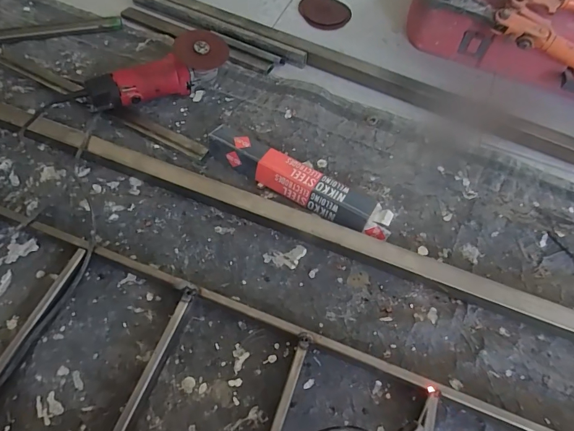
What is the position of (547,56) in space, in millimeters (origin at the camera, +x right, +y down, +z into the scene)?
(511, -313, 763)

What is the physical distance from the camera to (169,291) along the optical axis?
57.8cm

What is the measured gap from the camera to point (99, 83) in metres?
0.695

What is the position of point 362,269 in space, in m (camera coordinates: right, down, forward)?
(0.119, 0.085, 0.611)

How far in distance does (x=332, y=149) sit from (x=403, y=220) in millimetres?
186

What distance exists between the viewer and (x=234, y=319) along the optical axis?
1.853 feet

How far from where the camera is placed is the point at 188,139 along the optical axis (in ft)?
2.328

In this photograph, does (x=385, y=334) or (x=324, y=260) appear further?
(x=324, y=260)

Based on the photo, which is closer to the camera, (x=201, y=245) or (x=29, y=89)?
(x=201, y=245)

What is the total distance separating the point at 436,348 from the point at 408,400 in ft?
0.277

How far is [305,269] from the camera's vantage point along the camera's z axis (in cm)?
60.5

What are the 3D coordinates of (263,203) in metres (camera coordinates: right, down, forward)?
(-0.037, -0.019, 0.622)

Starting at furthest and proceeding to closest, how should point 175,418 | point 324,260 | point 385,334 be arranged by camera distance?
1. point 324,260
2. point 385,334
3. point 175,418

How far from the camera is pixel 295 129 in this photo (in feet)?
2.428

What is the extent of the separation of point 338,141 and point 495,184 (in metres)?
0.294

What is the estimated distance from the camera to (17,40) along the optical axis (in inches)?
32.51

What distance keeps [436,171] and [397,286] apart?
9.66 inches

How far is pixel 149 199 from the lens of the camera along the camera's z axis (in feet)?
2.119

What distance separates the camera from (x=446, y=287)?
579 millimetres

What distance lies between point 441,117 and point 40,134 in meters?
0.749

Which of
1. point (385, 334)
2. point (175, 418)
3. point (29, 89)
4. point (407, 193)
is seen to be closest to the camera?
point (175, 418)

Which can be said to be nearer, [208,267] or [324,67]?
[208,267]

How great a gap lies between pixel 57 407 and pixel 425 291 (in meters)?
0.530
